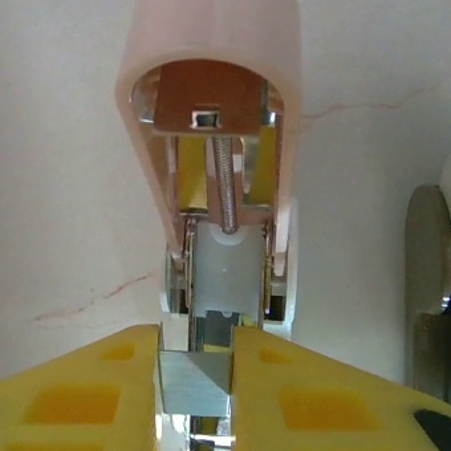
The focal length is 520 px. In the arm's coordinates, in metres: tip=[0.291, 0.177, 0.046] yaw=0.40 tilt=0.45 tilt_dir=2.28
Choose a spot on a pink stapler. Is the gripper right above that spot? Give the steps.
Pink stapler: pixel (210, 21)
Spot straight below the gripper: (198, 352)
Gap right in the image ≈ 0.006 m
Gap up in the image ≈ 0.051 m
Image right, in the arm's axes = (cos(yaw), sin(yaw)) = (cos(0.40), sin(0.40)) = (0.921, 0.389)
Image up, in the arm's axes = (-sin(yaw), cos(yaw)) = (-0.389, 0.921)
Move = gap right · image right + gap up · image up = 0.006 · (0.921, 0.389) + 0.051 · (-0.389, 0.921) = (-0.014, 0.049) m
Target = tip + move = (0.291, 0.177) + (-0.014, 0.049) = (0.277, 0.226) m
Distance to move = √((-0.014)² + 0.049²) = 0.051 m
Lined up (within 0.02 m)? 0.051 ≥ 0.02, so no
